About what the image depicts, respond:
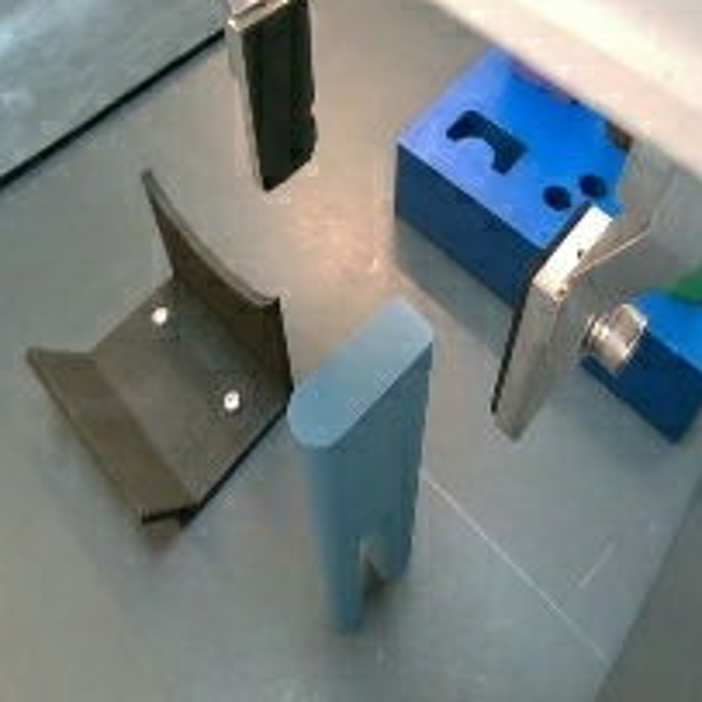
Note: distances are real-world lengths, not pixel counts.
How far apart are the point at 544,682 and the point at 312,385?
0.608 ft

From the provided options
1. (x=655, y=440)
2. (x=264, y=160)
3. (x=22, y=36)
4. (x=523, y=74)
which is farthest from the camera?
(x=22, y=36)

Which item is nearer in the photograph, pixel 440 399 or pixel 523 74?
pixel 440 399

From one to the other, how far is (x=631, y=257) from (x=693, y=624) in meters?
0.218

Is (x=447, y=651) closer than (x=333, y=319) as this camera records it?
Yes

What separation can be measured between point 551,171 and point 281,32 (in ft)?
0.891

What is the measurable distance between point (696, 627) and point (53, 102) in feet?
1.732

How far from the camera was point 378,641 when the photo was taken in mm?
275

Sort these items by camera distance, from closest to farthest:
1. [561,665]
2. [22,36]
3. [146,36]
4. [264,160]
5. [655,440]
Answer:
1. [264,160]
2. [561,665]
3. [655,440]
4. [22,36]
5. [146,36]

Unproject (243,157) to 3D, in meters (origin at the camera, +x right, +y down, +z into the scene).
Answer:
(-0.088, -0.120, 0.452)

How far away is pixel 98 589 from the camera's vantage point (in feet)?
0.961

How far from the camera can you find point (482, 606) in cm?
28.1

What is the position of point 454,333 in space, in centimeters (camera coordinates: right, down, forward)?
(7.0, -0.9, 36.2)

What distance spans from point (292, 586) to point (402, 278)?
7.04 inches

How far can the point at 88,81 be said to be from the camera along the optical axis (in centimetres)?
47.1

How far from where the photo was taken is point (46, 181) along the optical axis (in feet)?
1.464

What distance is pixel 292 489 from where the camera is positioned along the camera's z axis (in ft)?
1.035

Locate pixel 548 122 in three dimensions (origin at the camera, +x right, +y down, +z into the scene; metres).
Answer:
(0.140, -0.121, 0.381)

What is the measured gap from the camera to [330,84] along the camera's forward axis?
494 mm

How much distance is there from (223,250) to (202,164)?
0.079 metres

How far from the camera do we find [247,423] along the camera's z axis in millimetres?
329

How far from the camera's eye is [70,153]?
1.513 ft
